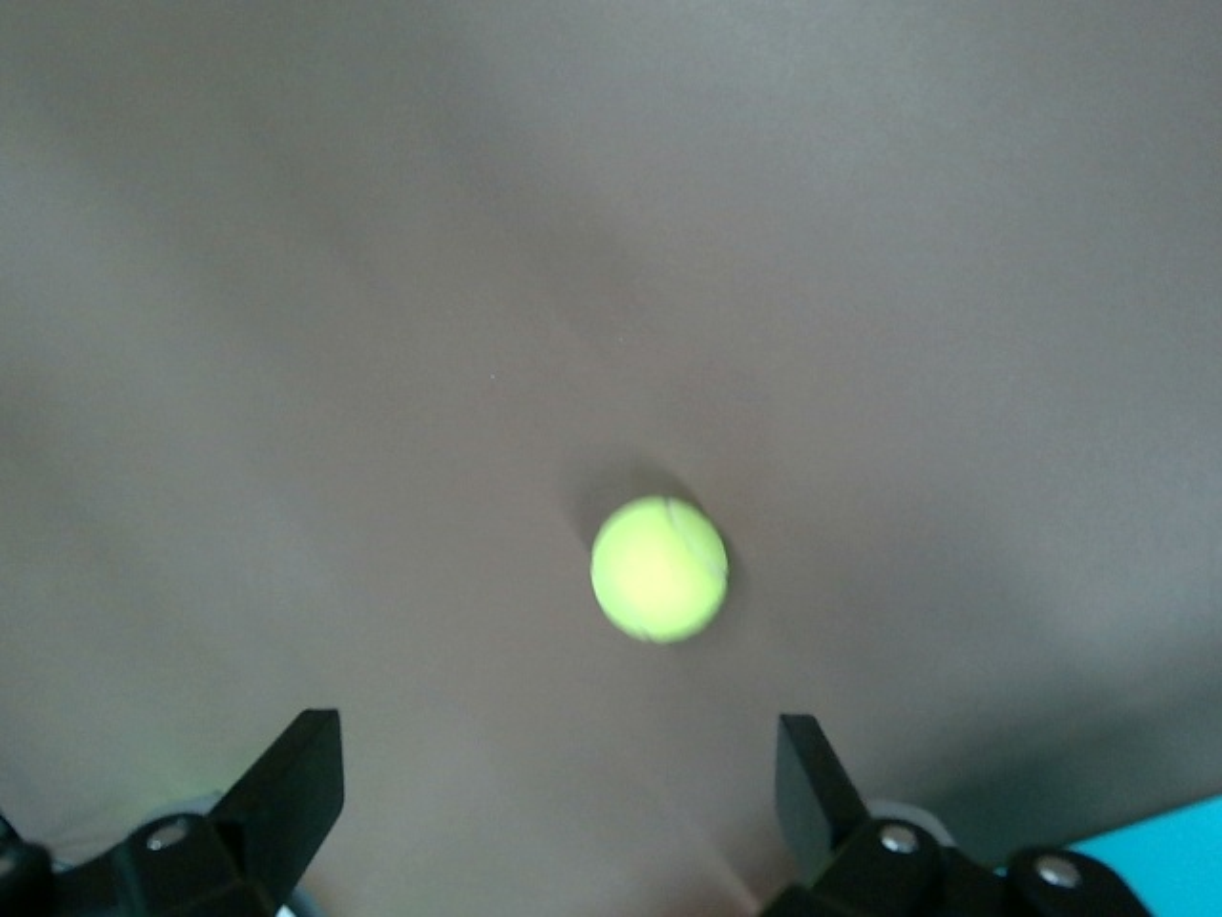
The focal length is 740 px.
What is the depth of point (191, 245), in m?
0.433
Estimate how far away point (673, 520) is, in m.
0.359
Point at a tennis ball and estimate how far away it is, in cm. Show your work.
Pixel: (659, 564)
Opposite edges: (658, 497), (658, 640)
Size in the image = 640 - 497 = 143 px
Real size ≈ 7.0 cm
Distance = focal length × real size / size in the image = 740 × 7.0 / 143 = 36.2 cm
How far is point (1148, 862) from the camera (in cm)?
32.1
